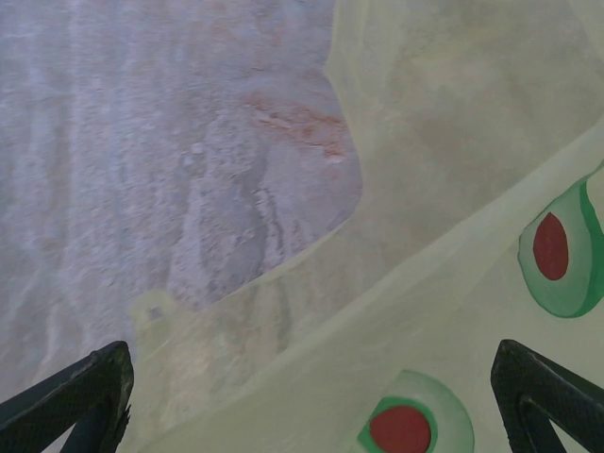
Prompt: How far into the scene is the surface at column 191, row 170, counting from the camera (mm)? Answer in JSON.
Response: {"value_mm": 173}

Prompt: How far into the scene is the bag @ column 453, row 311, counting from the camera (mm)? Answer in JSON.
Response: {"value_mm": 140}

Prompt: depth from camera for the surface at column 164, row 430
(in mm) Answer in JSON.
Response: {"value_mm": 155}

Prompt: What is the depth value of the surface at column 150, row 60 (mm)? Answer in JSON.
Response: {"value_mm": 190}

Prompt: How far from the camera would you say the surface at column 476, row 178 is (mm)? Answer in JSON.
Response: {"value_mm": 147}

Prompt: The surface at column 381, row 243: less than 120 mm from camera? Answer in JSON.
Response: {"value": false}

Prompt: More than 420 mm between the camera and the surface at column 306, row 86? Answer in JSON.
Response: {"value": false}

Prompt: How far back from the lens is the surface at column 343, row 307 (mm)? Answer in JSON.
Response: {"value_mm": 148}

